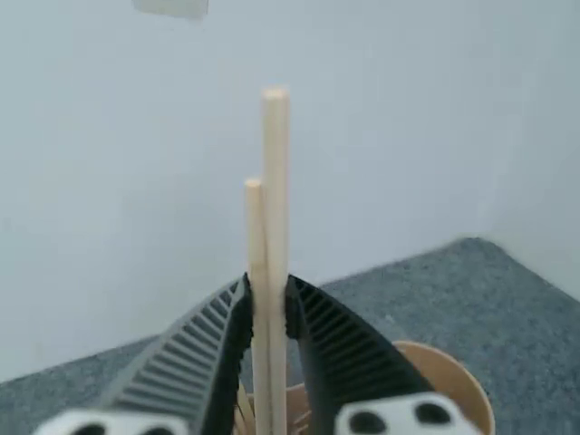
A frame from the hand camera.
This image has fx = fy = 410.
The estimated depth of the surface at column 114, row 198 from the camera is 0.363 m.
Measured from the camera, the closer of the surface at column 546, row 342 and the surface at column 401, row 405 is the surface at column 401, row 405.
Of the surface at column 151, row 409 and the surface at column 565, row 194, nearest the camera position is the surface at column 151, row 409.
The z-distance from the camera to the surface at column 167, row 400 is 0.080 m.
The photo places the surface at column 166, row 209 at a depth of 0.393 m.
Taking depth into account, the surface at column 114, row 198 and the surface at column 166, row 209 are 0.048 m apart.
